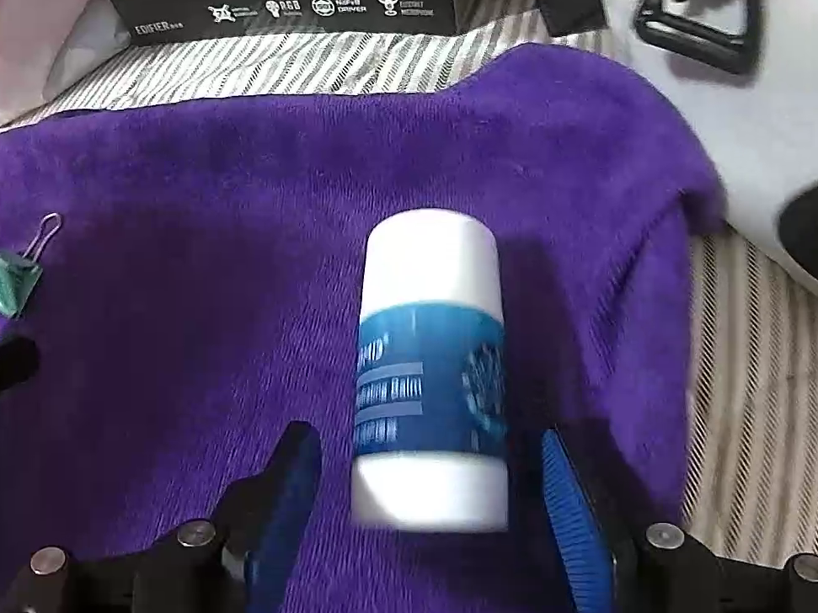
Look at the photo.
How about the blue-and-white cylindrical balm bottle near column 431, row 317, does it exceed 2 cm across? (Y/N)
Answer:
Y
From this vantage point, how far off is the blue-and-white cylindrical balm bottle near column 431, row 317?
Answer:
About 11.5 cm from the camera.
